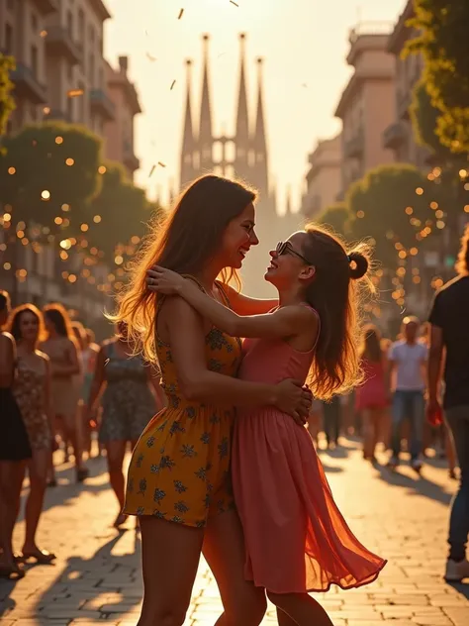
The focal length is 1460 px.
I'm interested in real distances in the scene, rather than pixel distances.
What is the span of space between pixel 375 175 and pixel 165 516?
6338 centimetres

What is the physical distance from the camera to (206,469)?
4.76 metres

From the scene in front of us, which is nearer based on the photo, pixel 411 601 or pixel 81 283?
pixel 411 601

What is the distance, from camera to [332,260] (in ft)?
16.4

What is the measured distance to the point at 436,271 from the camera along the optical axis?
6775cm

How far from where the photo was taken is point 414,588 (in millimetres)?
8414

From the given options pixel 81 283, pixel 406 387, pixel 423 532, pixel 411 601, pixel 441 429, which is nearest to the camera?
pixel 411 601

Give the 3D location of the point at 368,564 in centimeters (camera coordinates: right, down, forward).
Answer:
(44, 83, 483)

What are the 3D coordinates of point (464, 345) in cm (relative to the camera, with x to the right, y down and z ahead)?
(143, 20, 909)

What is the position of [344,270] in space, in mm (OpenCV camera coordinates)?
(380, -145, 5047)

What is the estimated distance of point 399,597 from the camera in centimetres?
809

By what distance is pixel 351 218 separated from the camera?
6969 centimetres

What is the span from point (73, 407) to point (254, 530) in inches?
489

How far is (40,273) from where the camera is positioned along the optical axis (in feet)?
206

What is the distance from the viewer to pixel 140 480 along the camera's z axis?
4785 mm

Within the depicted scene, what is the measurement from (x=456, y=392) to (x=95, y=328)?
69180 mm

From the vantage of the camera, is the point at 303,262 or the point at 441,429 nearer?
the point at 303,262

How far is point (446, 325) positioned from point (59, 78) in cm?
6150

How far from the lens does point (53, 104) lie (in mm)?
68875

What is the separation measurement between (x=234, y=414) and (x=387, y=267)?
63178 millimetres

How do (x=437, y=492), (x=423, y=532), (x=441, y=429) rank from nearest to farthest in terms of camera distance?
(x=423, y=532) < (x=437, y=492) < (x=441, y=429)

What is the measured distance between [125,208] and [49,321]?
5695cm

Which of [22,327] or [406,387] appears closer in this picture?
[22,327]
